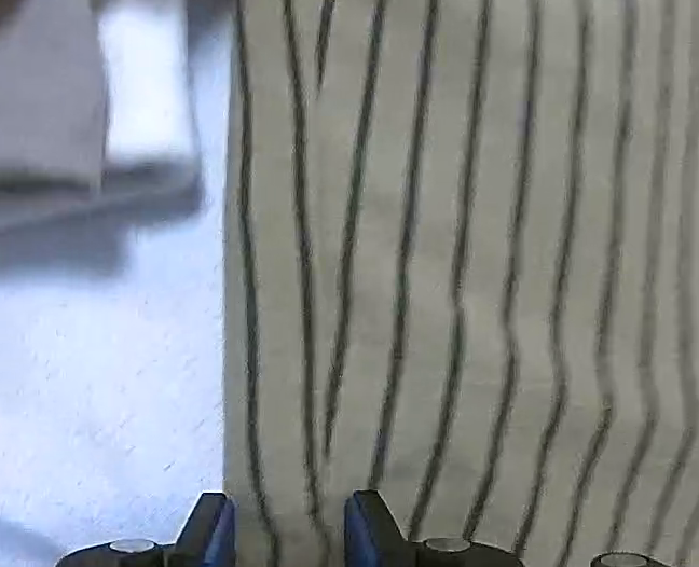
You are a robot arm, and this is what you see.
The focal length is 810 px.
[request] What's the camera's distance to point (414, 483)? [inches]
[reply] 6.4
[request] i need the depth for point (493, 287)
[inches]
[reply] 6.7
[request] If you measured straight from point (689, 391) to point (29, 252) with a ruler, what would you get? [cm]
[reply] 15.1
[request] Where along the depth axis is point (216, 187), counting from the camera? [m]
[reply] 0.166
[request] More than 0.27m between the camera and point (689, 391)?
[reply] no
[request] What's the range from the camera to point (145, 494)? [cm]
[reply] 15.8
